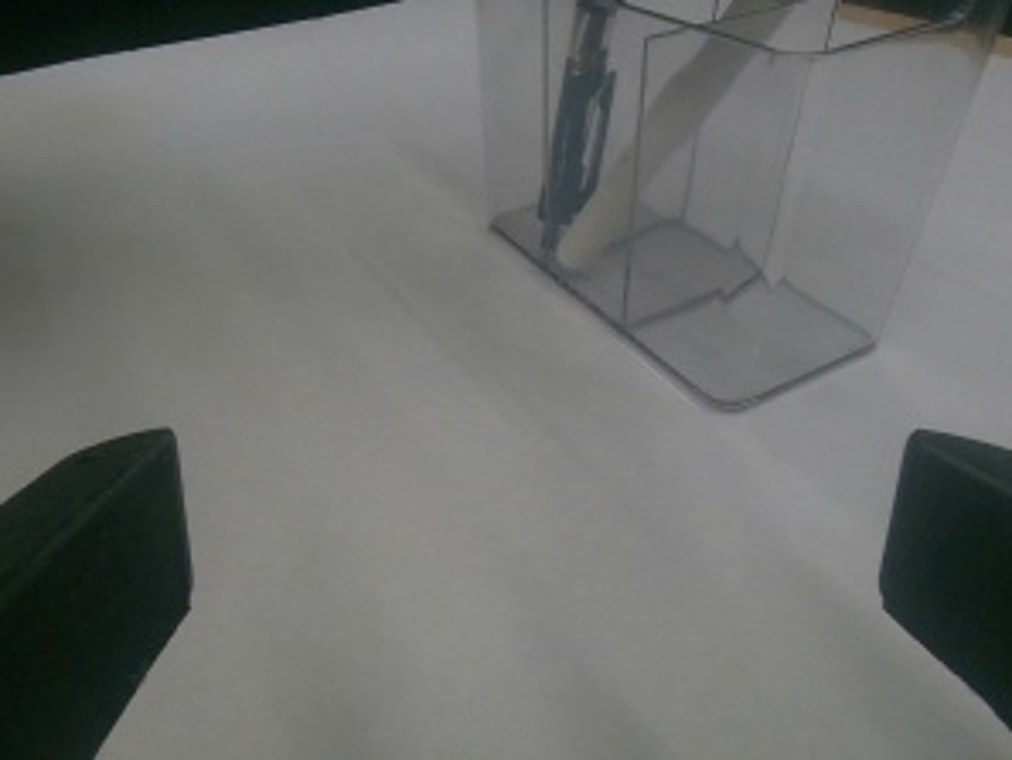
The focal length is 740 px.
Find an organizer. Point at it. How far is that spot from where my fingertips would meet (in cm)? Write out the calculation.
Where the fingertips would meet: at (511, 452), depth: about 11.2 cm
Organizer: at (720, 134), depth: about 15.2 cm
Forward = object depth - fingertip depth = 15.2 - 11.2 = 4.0 cm
Right of the fingertips: about 4.6 cm
Down from the fingertips: about -6.3 cm
Total distance = sqrt(forward^2 + right^2 + down^2) = sqrt(4.0^2 + 4.6^2 + (-6.3)^2) = 8.8 cm
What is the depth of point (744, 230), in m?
0.158
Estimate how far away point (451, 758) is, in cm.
12.7
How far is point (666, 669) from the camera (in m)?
0.137
